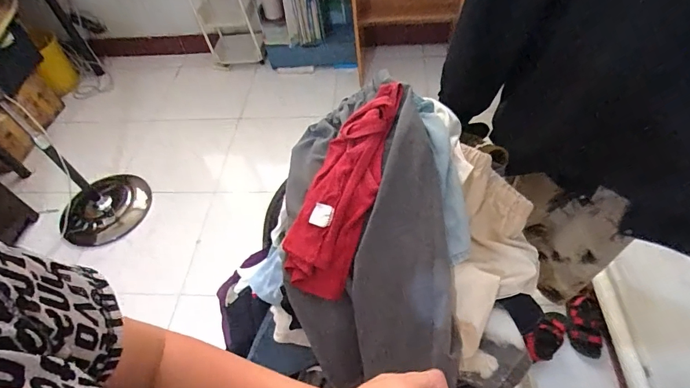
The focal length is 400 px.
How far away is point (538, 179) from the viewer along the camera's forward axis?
0.84 metres

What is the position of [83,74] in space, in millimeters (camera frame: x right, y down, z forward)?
(-1467, -671, 2219)

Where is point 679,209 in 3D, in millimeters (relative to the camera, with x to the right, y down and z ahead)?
(545, 25, 644)

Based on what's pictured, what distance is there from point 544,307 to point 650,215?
2.431ft

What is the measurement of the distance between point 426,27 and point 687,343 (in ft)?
5.66

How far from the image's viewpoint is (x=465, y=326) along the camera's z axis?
0.58m

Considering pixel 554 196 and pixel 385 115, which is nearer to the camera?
pixel 385 115

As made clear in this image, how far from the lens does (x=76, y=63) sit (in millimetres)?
2184

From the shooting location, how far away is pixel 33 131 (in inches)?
56.46

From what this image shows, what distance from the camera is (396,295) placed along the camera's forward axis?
1.981 feet

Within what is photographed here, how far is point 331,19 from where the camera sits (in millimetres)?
2014

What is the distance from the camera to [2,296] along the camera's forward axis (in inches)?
8.86

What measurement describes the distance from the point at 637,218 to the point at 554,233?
0.26 meters

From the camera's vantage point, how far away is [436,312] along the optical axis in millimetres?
586

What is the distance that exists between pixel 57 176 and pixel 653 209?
2.18m

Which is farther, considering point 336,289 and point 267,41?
point 267,41

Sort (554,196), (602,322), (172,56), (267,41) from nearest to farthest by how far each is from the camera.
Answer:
(554,196)
(602,322)
(267,41)
(172,56)

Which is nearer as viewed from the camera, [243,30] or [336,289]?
[336,289]

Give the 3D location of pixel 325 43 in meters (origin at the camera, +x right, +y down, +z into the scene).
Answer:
(-0.098, -0.758, 1.994)

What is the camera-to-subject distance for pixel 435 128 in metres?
0.64

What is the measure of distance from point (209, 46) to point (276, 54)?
0.43m

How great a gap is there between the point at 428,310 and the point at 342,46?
1650mm

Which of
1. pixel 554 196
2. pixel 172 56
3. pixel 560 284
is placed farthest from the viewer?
pixel 172 56
